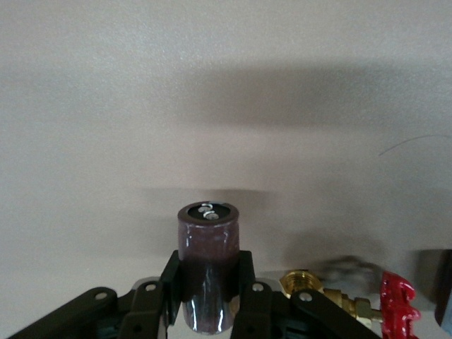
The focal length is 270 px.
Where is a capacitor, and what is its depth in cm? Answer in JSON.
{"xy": [207, 247], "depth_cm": 12.7}
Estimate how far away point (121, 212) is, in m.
0.18
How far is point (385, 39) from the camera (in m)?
0.14
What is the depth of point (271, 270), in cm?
18.5
